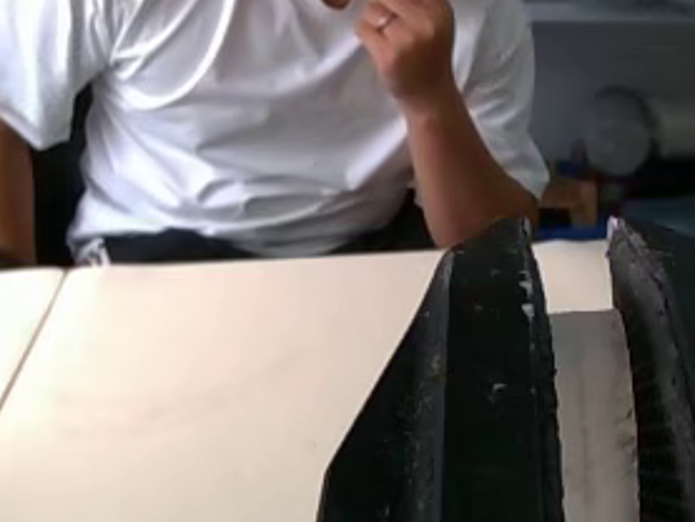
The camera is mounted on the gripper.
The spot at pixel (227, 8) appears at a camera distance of 90 centimeters.
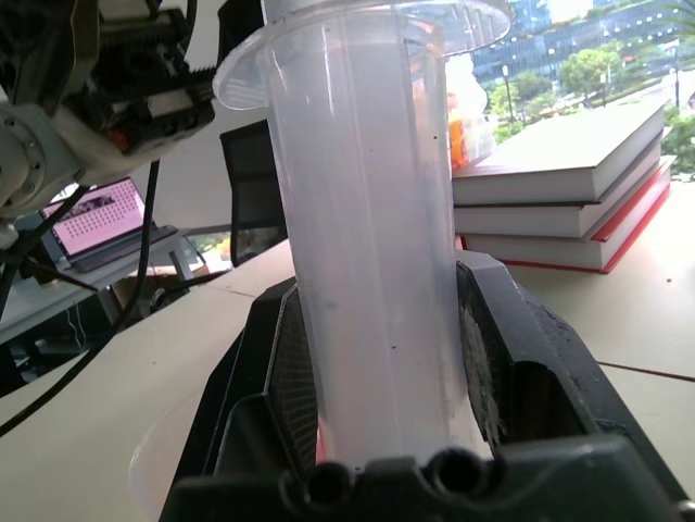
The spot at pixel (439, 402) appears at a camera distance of 9 centimeters.
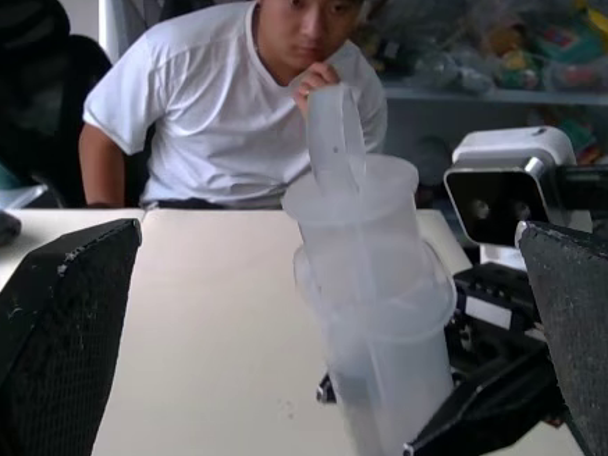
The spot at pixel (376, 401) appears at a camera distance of 17 centimeters.
